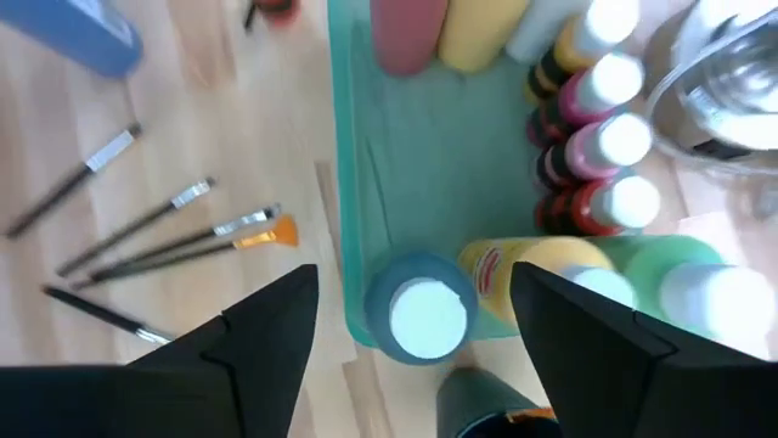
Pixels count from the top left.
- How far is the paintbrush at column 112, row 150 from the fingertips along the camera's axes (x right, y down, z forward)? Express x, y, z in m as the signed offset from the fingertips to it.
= (-0.227, -0.070, 0.198)
